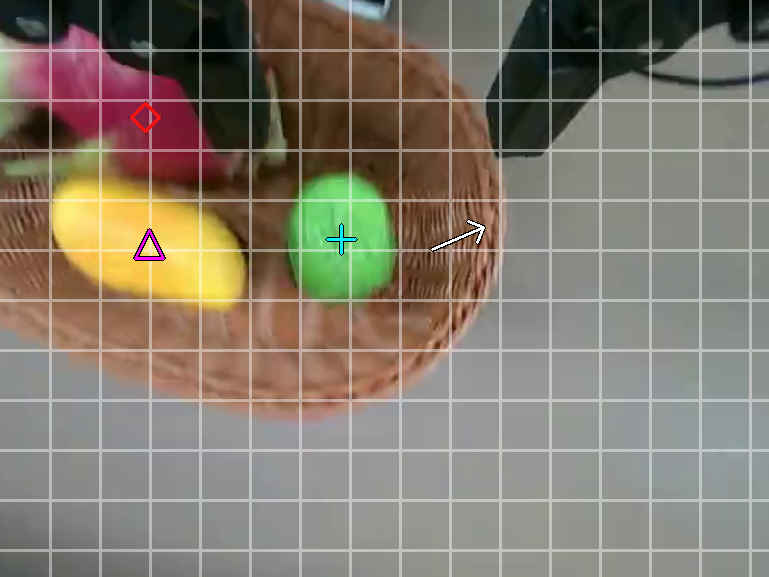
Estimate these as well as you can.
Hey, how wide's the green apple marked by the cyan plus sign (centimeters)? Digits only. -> 6.2
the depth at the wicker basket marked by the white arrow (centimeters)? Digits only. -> 29.8
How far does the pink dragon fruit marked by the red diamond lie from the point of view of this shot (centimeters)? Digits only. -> 25.2
